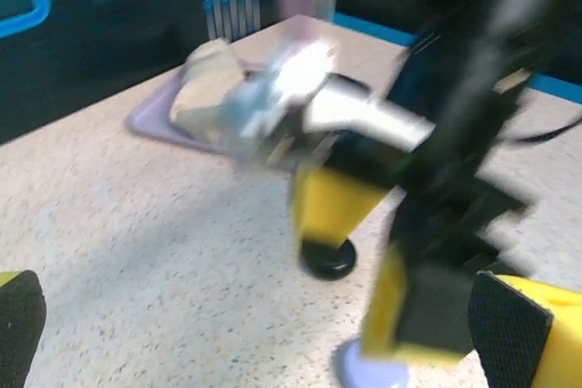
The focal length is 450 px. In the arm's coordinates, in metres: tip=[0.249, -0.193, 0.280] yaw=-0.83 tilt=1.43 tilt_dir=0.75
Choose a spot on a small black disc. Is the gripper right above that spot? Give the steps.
Small black disc: at (329, 258)
Where the gripper would land: below the image
Offset right in the image ≈ 0.056 m
Offset up in the image ≈ 0.211 m
Image right, in the arm's axes = (cos(yaw), sin(yaw)) = (cos(-0.83), sin(-0.83)) = (0.675, -0.738)
Image up, in the arm's axes = (-sin(yaw), cos(yaw)) = (0.738, 0.675)
Move = offset right × image right + offset up × image up = 0.056 × (0.675, -0.738) + 0.211 × (0.738, 0.675) = (0.194, 0.101) m
New position = tip + move = (0.249, -0.193) + (0.194, 0.101) = (0.443, -0.092) m
Distance to move = √(0.194² + 0.101²) = 0.219 m
Lined up (within 0.02 m)? 0.219 ≥ 0.02, so no
